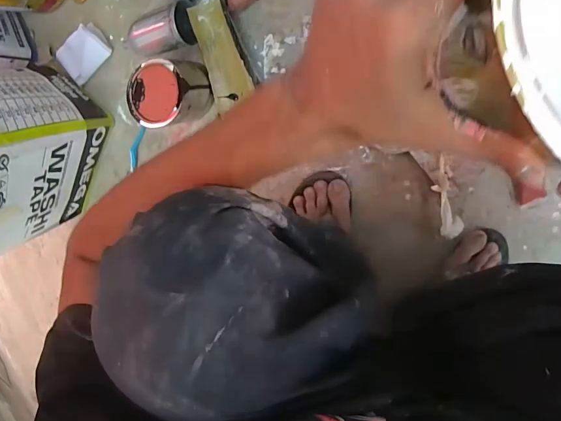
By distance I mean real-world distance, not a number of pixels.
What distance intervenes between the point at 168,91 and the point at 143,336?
0.437m

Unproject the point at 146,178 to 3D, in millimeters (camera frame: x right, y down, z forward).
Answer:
(-102, -22, 291)

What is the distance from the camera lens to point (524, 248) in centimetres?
57.7

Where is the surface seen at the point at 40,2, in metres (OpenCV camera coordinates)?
(-0.498, -0.380, 0.608)

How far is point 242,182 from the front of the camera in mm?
253

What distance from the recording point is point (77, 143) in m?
0.607

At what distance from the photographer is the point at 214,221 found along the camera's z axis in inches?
8.08

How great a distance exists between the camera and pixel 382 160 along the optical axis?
0.589 m

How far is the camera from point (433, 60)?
0.553ft

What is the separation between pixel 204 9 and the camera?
0.581 metres

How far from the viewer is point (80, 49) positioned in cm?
63.0

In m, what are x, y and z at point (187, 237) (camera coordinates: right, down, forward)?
(-0.046, 0.013, 0.193)

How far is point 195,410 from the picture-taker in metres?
0.176
